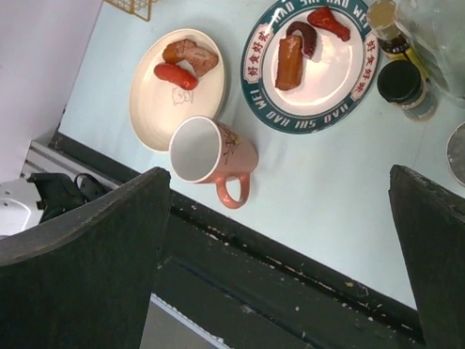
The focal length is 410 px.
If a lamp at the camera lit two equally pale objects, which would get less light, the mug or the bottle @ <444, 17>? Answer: the mug
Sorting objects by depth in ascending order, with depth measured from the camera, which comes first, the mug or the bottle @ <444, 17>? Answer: the bottle
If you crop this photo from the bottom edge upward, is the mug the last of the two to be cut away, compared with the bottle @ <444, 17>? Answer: no
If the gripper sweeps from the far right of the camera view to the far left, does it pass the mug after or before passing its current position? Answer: after
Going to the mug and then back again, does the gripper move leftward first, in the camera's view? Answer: yes
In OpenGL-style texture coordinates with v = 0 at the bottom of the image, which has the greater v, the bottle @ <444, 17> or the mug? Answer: the bottle
